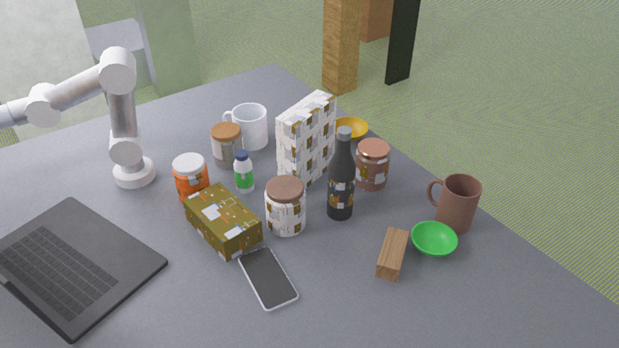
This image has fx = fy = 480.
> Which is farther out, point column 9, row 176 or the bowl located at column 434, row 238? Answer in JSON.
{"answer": "point column 9, row 176"}
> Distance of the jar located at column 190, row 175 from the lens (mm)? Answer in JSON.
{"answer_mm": 1066}
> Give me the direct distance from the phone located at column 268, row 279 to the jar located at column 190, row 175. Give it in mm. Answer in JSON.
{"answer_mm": 296}
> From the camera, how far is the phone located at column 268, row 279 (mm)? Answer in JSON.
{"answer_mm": 959}
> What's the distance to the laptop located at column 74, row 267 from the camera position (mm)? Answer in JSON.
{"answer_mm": 973}
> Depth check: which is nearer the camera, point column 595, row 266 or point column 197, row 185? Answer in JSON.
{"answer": "point column 197, row 185"}
